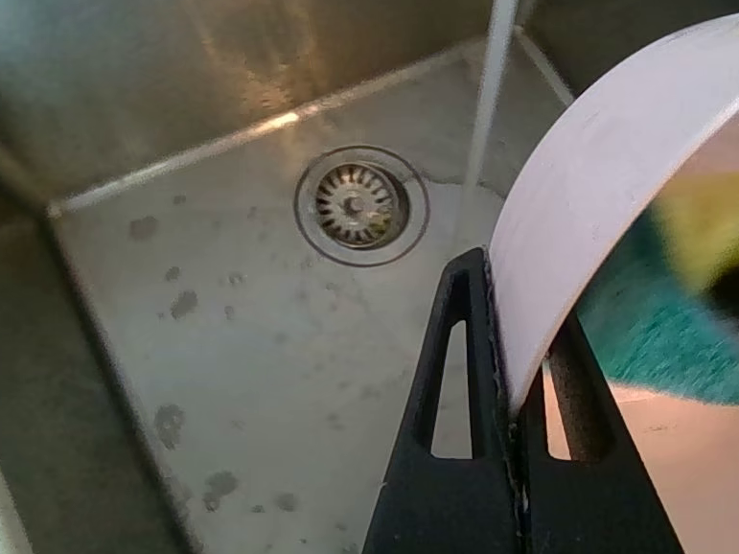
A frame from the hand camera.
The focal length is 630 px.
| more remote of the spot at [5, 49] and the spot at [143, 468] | the spot at [143, 468] |
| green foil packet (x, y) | green foil packet not found |
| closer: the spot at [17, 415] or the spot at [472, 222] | the spot at [17, 415] |
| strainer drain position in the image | [362, 205] |
